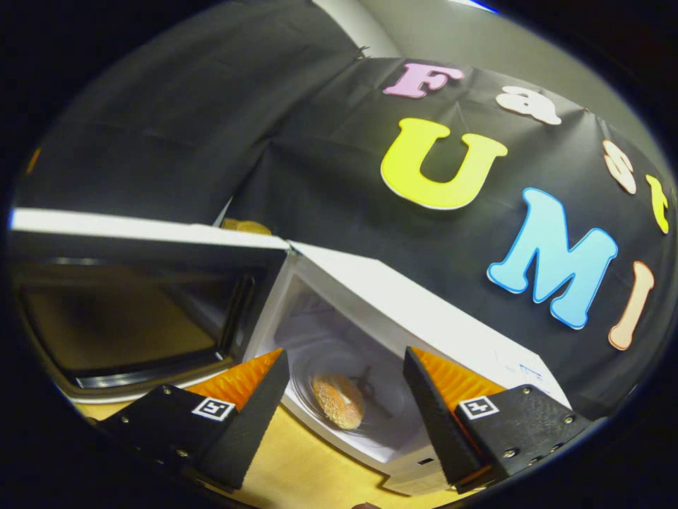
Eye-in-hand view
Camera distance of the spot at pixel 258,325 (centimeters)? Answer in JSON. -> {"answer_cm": 25.4}
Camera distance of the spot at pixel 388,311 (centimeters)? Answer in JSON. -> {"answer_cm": 18.4}
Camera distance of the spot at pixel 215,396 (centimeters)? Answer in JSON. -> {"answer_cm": 7.5}
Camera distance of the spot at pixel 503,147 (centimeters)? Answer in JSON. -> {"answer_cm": 43.6}
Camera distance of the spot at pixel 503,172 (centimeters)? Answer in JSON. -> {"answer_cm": 43.9}
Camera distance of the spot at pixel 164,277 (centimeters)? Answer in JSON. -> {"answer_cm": 13.1}
